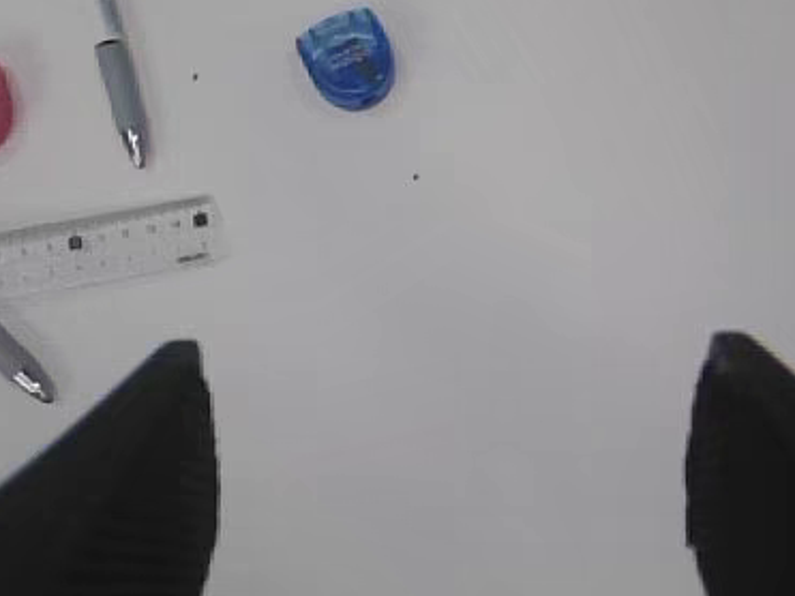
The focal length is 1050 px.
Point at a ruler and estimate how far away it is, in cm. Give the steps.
Location: (142, 241)
Edges: (3, 234), (15, 299)
Apparent size = √((15 - 3)² + (299 - 234)²) = 66 px
Actual size ≈ 2.7 cm
Distance from the camera = focal length × actual size / apparent size = 1050 × 2.7 / 66 = 43.0 cm
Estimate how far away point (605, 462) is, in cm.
41.6
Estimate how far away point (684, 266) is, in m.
0.433
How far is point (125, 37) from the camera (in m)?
0.454
